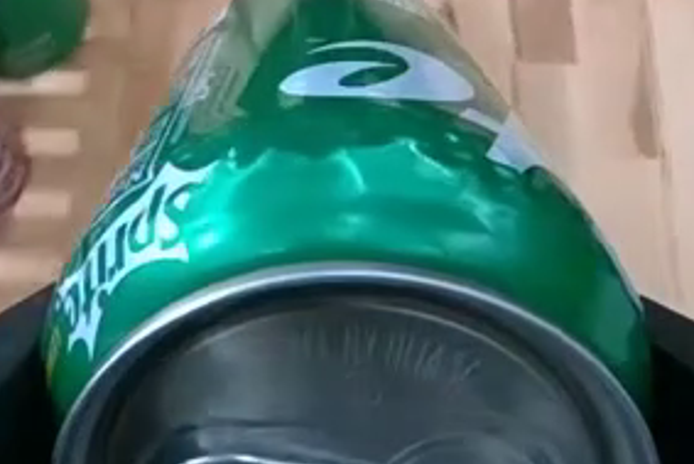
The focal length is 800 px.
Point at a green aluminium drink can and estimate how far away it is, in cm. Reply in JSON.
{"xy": [349, 369], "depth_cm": 7.0}
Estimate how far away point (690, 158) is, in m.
0.486
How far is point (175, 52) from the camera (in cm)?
52.9
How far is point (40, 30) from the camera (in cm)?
30.6
